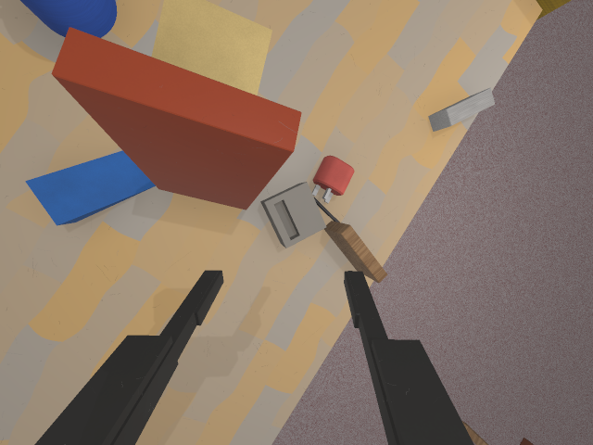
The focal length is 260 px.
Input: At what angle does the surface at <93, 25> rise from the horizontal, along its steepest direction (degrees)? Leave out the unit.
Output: 90
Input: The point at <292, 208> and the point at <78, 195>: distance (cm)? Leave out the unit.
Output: 23
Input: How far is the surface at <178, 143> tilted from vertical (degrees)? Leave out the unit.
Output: 11
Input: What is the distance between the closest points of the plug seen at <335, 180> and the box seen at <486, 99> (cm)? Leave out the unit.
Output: 17
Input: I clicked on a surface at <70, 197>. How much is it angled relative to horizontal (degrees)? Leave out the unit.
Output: 19
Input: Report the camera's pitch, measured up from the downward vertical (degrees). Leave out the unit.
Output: 16
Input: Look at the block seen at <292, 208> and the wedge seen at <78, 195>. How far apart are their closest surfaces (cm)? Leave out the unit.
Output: 13
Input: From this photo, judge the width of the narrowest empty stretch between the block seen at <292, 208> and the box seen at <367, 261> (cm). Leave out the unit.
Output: 1
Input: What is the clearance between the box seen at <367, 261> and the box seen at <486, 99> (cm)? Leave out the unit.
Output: 22
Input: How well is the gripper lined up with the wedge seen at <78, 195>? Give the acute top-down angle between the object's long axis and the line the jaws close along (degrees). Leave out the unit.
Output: 26
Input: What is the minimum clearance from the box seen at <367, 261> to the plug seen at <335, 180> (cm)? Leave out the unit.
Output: 3
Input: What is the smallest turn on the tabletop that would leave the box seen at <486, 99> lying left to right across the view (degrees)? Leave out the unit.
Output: 26
